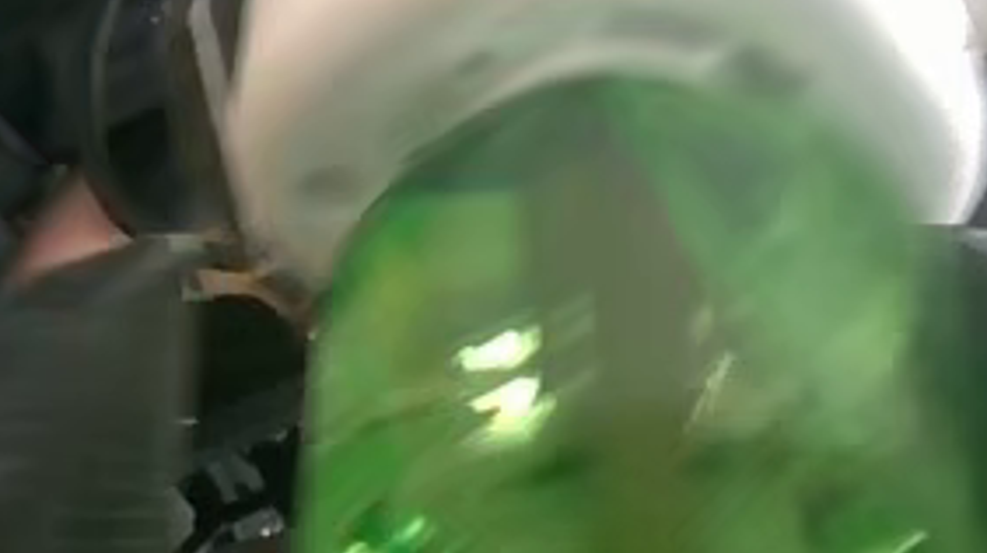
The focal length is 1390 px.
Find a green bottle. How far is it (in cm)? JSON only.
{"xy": [635, 523], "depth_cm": 9.1}
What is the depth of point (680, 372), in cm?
8.9
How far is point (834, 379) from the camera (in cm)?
8.9
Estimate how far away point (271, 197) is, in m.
0.107
